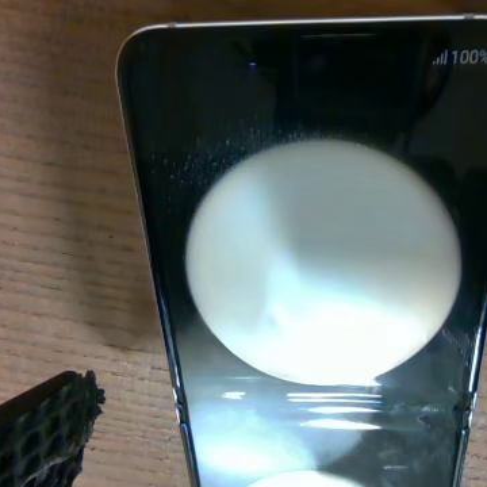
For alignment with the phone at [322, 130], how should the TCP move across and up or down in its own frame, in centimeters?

Go 0.4 cm right and 5.6 cm up.

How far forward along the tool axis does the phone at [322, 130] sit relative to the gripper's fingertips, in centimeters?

Around 0.9 cm forward.

